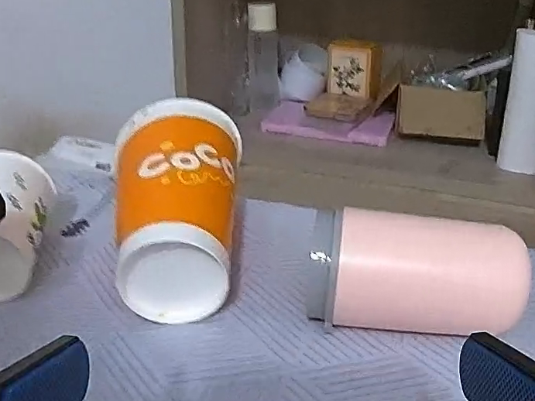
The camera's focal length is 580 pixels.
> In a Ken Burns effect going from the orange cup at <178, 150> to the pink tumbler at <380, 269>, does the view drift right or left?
Right
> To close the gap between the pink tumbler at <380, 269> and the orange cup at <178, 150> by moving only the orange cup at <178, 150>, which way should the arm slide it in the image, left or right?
Right
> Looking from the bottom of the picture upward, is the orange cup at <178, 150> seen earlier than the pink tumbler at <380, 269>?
No
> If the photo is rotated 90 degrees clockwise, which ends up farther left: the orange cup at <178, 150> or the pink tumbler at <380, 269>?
The pink tumbler
